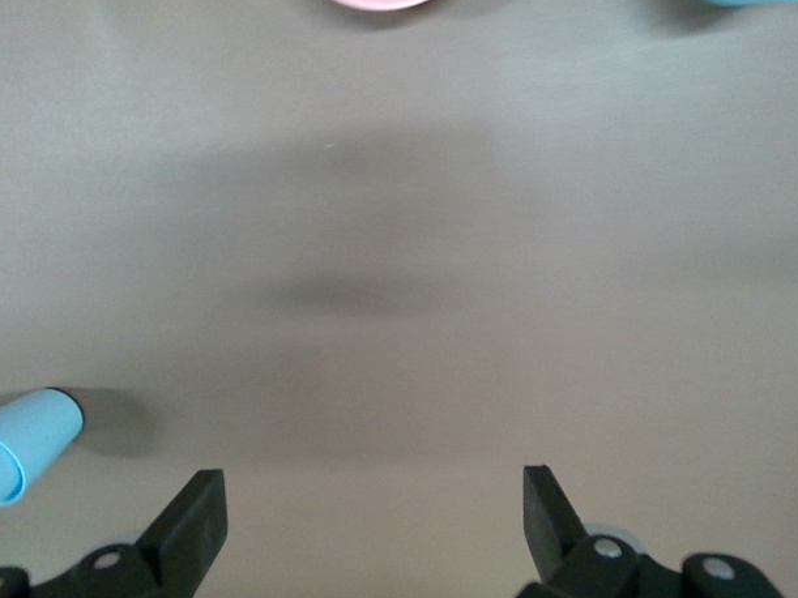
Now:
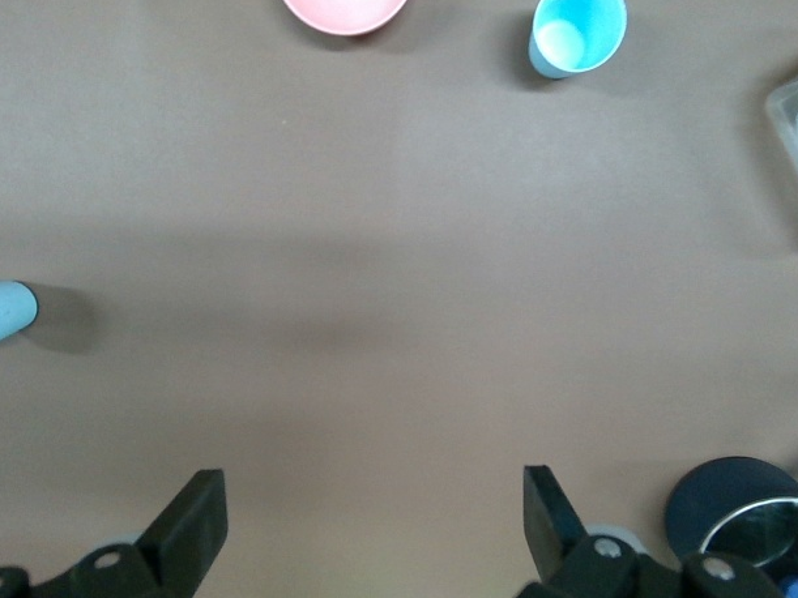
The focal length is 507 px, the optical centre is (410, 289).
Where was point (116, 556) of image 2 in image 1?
on the gripper
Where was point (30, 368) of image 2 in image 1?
[93, 475]
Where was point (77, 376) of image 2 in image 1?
[144, 479]
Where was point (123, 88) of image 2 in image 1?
[112, 137]
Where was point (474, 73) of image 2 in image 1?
[600, 25]
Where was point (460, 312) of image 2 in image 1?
[604, 364]
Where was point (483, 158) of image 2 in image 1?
[623, 152]
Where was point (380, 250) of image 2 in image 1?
[486, 298]
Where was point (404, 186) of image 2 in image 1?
[509, 209]
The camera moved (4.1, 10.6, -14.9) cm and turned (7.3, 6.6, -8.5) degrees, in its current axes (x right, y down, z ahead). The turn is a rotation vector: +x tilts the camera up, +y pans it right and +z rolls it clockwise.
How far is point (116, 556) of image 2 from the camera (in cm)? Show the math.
In image 1: it moves with the camera, so can't triangulate
Estimated depth ≈ 10.4 cm
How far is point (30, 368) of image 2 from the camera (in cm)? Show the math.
In image 1: (93, 475)
Lens distortion: small
Corrected for the turn = (93, 475) rotated by (-7.3, -6.6, 8.5) degrees = (-50, 511)
Shift in y = 511 - 368 = 143 px
Pixels from centre = 511 - 289 = 222 px
Depth = (focal length * move down - pixels from centre * move ahead) / shift = (507 * 10.6 - 222 * (-14.9)) / 143 = (5374.2 - (-3307.8)) / 143 = 8682 / 143 = 60.7 cm
